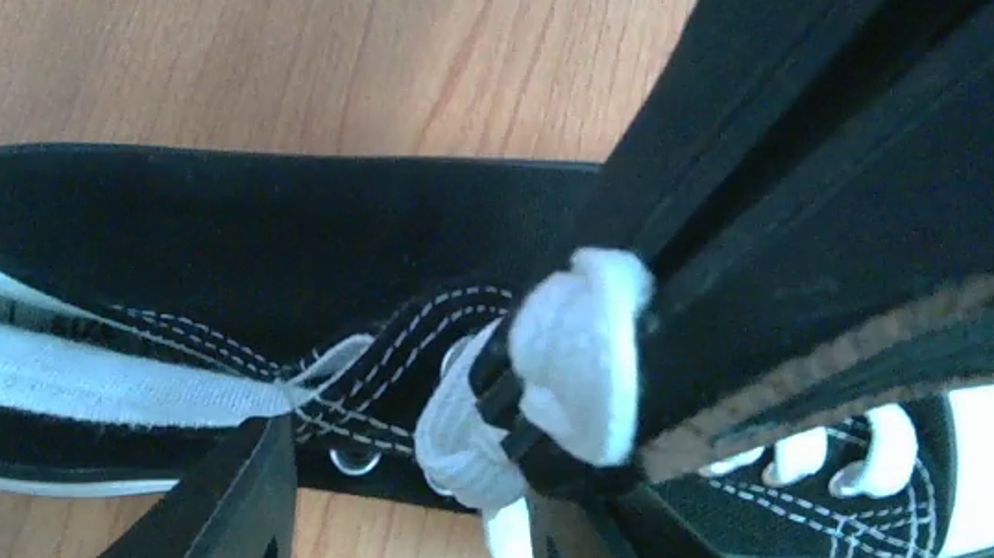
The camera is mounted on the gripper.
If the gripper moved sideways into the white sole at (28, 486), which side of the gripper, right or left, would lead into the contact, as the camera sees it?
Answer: left
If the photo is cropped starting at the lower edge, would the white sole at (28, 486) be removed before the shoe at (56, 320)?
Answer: yes
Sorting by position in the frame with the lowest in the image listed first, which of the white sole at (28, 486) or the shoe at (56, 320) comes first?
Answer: the white sole
